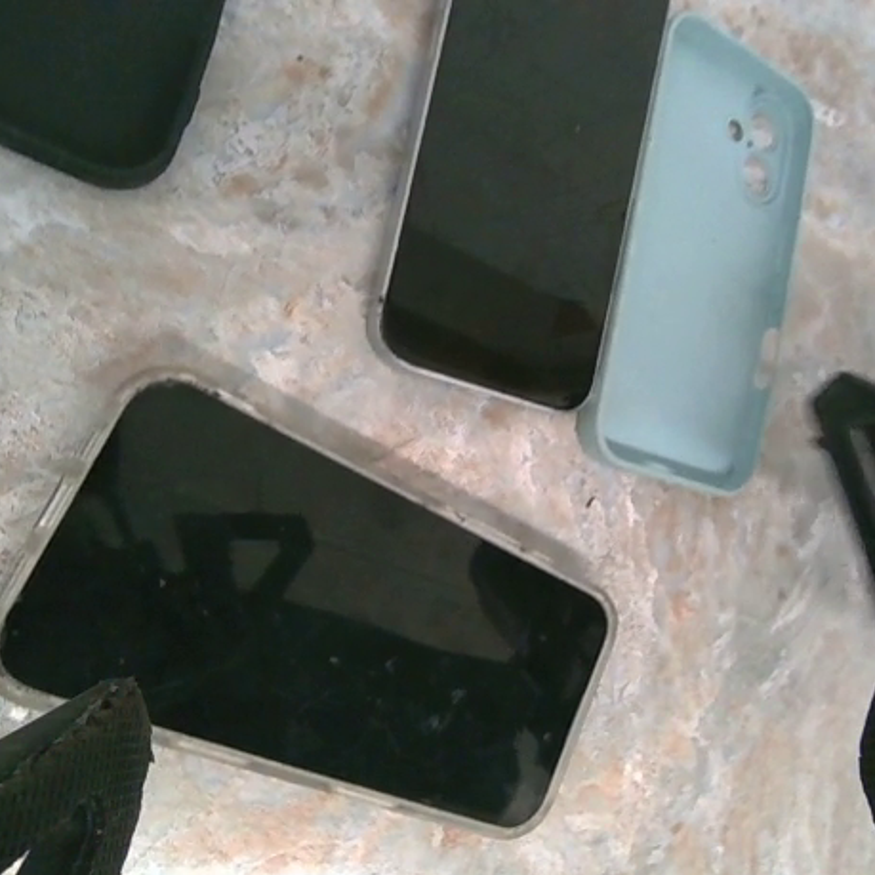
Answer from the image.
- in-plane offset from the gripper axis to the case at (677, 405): right 5.9 centimetres, then down 2.6 centimetres
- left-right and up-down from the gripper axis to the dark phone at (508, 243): right 0.1 centimetres, then up 3.2 centimetres
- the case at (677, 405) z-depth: 25.2 centimetres
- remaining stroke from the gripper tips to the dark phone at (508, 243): 13.9 centimetres
